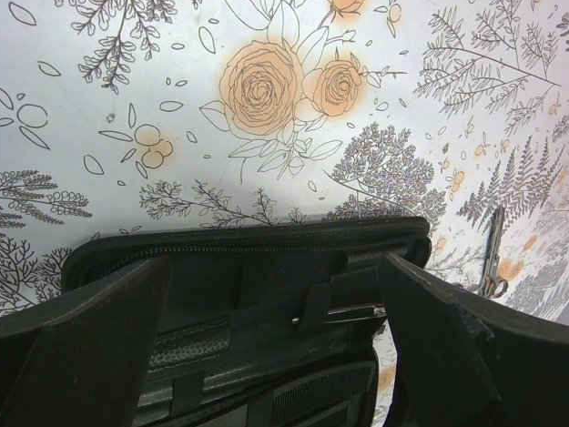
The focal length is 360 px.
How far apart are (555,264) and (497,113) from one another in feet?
1.176

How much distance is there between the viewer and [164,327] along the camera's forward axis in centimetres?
17.1

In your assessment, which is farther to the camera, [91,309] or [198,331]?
[198,331]

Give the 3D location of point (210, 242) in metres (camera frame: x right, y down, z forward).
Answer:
(-0.034, 0.013, 0.162)

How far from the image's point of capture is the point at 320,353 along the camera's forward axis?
25.2 cm

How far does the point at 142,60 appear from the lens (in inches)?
4.87

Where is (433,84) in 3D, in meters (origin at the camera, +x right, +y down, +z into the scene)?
(0.085, -0.074, 0.205)

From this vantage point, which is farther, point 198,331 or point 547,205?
point 547,205

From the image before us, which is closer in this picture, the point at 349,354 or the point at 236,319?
the point at 236,319

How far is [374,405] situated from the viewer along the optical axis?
1.038ft

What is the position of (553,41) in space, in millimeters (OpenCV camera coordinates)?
(184, -118, 248)

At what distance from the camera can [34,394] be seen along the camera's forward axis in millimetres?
66

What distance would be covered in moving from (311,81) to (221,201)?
6.9 centimetres

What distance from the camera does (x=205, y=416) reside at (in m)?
0.214

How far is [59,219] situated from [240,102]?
8.5 cm

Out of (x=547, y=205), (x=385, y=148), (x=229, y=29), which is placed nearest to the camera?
(x=229, y=29)

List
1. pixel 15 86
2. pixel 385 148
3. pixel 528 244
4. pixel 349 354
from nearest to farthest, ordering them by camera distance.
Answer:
1. pixel 15 86
2. pixel 385 148
3. pixel 349 354
4. pixel 528 244

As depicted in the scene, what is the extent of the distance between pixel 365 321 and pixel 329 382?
55 millimetres

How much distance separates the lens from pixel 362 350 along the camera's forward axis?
287mm

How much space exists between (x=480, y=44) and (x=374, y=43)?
8.4 centimetres

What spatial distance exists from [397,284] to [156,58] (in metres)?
0.118

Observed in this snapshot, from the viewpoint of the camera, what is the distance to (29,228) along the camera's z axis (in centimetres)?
12.8

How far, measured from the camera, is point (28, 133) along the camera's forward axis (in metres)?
0.116
